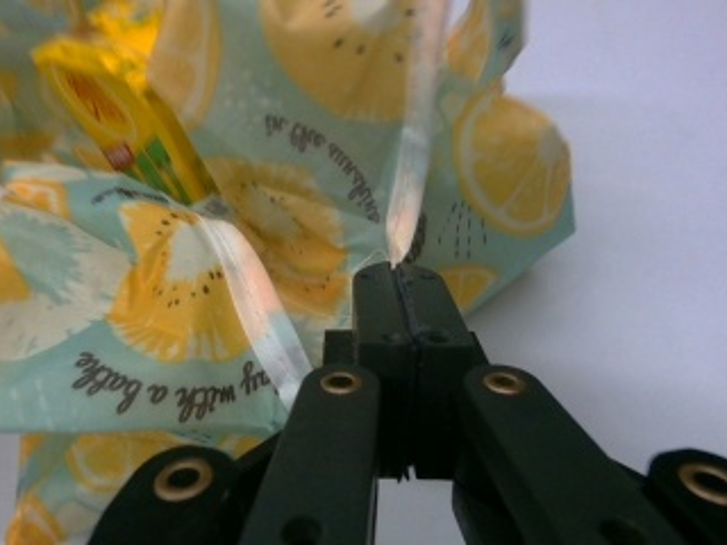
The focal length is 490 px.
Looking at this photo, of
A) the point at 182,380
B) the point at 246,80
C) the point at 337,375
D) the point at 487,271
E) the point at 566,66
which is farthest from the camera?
the point at 566,66

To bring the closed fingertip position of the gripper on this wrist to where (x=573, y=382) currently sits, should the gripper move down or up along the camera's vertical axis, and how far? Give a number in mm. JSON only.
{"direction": "down", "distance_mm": 29}

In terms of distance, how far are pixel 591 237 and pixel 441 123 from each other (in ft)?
0.331

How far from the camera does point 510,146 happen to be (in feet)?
0.480

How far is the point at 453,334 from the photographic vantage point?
0.081 m

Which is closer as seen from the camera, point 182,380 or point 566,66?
point 182,380

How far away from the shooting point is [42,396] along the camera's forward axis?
0.332ft

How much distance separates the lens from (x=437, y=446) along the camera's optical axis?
81 millimetres

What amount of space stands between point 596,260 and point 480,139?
8.7 centimetres

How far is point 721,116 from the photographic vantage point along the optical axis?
23.7cm

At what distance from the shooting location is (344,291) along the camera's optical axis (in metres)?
0.145

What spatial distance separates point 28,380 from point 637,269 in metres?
0.202

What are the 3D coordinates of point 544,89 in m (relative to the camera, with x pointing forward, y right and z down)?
(0.273, 0.099, -0.101)

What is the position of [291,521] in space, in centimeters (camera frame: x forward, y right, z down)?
(4.9, -0.7, 2.5)

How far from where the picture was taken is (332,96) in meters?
0.134

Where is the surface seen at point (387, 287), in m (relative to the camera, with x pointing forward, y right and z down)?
(0.105, 0.005, 0.003)

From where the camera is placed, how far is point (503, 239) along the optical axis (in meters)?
0.164

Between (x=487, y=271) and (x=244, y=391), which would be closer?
(x=244, y=391)

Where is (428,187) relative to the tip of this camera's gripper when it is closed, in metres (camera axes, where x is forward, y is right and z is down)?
(0.034, 0.013, -0.034)

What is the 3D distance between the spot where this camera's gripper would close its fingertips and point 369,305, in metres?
0.020

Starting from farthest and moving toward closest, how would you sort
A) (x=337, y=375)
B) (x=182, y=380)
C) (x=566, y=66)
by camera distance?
(x=566, y=66) > (x=182, y=380) > (x=337, y=375)

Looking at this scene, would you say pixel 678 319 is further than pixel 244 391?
Yes

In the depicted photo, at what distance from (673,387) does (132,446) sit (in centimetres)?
16.6

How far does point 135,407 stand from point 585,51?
0.302 m

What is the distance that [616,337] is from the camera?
0.586 ft

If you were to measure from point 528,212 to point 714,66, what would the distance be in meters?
0.185

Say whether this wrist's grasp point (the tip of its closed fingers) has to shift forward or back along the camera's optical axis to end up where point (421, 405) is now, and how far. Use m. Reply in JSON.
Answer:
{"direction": "back", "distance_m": 0.033}
